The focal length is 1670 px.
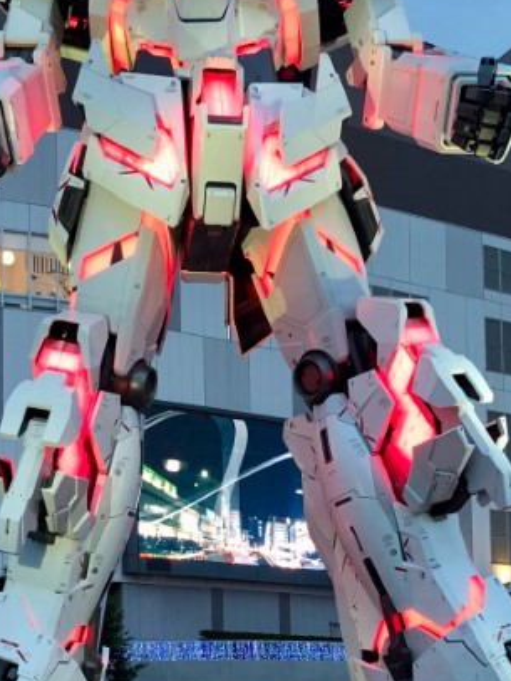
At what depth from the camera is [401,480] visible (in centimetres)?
1402

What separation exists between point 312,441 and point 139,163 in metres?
2.83

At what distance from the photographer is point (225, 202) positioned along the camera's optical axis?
1386cm

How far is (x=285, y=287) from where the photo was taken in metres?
14.6

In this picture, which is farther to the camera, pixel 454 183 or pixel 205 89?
pixel 454 183

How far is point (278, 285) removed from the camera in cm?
1468

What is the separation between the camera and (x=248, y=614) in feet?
185

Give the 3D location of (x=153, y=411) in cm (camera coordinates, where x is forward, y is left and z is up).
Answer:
(5326, 325, -227)

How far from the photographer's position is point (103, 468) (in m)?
14.1

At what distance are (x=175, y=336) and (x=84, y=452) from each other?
39002 millimetres

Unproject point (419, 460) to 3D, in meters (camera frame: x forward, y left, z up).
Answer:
(13.79, -1.35, -0.99)

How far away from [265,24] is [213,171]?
1.66 m

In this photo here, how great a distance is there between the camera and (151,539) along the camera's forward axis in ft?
172

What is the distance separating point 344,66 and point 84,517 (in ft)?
141

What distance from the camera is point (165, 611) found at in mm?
54100

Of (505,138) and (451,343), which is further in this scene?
(451,343)

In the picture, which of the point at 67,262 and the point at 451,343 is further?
the point at 451,343

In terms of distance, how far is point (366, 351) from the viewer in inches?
568

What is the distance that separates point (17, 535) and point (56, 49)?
14.3ft

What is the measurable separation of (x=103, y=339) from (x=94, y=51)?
259 centimetres

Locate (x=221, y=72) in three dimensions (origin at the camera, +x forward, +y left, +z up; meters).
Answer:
(14.13, 0.28, 2.26)
